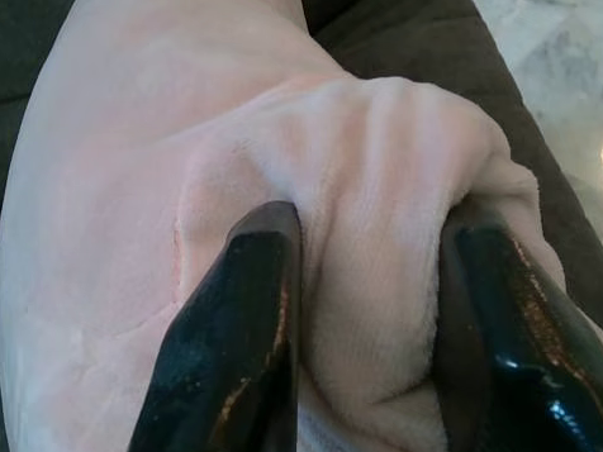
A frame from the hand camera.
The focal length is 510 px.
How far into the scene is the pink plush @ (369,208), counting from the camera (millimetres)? About 84mm.
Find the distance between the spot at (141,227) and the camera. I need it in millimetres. About 125mm.
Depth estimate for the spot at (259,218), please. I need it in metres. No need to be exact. About 0.09m.
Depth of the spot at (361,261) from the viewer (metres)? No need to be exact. About 0.08m.
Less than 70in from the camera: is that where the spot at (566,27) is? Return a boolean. True
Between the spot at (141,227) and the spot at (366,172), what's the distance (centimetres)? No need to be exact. About 6cm.
